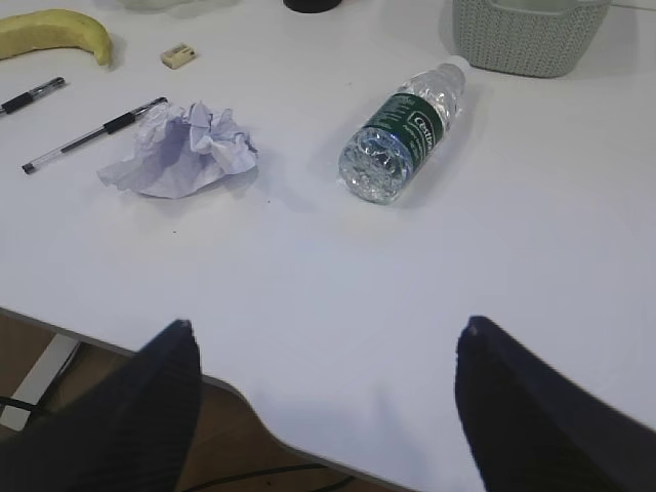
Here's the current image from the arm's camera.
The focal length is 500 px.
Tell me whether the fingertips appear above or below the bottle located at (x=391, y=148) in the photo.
below
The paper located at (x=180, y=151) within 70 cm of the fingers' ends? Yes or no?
yes
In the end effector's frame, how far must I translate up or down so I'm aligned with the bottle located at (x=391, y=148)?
down: 3.4 cm
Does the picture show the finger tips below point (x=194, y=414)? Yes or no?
no
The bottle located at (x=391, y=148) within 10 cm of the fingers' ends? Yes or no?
no
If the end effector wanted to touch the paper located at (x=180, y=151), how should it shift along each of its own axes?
left: 12.0 cm, down: 4.9 cm and forward: 33.0 cm
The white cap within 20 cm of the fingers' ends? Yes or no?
no
